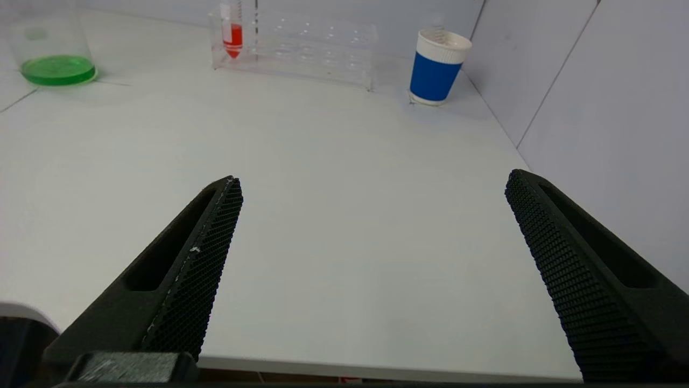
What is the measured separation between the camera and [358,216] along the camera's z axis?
1.047ft

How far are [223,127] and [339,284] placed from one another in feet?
0.781

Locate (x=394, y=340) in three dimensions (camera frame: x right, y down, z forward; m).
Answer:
(0.032, 0.095, 0.233)

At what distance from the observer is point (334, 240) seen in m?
0.293

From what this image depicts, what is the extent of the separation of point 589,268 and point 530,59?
0.462 m

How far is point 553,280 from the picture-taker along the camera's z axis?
3.84 inches

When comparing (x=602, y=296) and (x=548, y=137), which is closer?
(x=602, y=296)

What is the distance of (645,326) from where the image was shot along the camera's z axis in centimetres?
6.8

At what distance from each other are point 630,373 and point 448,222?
265mm

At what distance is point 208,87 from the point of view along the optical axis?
461 millimetres

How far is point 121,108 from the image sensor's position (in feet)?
1.286

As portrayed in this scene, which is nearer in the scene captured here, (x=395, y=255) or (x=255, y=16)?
(x=395, y=255)

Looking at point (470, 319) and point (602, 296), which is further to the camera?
point (470, 319)

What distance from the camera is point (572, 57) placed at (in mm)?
380

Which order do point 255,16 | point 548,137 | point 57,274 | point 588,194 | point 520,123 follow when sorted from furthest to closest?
point 255,16 > point 520,123 > point 548,137 > point 588,194 > point 57,274

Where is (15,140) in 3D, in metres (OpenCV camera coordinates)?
(-0.311, -0.055, 0.326)

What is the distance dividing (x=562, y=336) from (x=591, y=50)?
11.26 inches

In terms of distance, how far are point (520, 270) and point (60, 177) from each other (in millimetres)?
405

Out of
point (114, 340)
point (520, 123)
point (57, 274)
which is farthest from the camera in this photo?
point (520, 123)

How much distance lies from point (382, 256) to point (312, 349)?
0.318 ft

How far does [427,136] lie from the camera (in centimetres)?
45.1

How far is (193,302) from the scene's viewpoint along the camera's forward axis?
86mm

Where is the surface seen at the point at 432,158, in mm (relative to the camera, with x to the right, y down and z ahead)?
(100, -47, 412)
